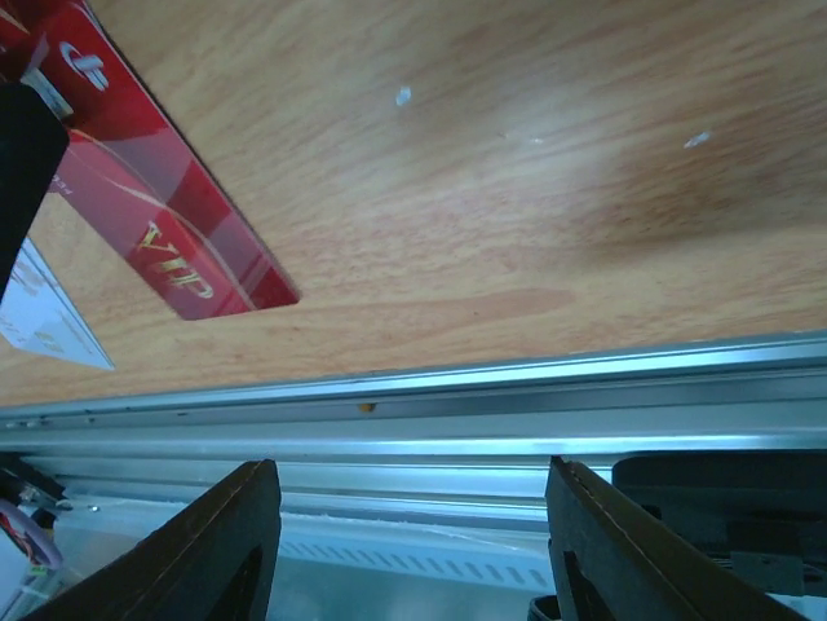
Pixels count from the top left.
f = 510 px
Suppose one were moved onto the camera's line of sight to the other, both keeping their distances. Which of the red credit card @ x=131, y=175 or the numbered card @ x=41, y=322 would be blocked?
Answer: The numbered card.
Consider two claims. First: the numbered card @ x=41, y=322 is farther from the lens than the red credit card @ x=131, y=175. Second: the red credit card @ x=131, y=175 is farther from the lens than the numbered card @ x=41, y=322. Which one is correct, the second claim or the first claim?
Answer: The first claim.
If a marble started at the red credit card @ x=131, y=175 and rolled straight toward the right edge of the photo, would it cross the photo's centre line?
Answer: Yes.
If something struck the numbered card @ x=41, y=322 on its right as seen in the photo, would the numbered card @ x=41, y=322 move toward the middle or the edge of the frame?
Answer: The edge.
